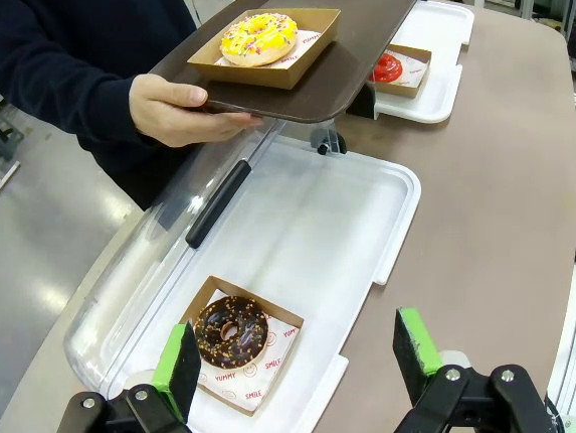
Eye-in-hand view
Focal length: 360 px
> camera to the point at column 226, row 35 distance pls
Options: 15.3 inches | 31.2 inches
15.3 inches
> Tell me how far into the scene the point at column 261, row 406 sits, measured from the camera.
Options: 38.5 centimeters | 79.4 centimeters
38.5 centimeters
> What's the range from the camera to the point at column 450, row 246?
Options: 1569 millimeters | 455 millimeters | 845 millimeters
455 millimeters
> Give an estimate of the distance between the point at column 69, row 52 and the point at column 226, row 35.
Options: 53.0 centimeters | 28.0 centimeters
28.0 centimeters
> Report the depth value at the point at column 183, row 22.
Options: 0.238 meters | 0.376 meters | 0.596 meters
0.596 meters
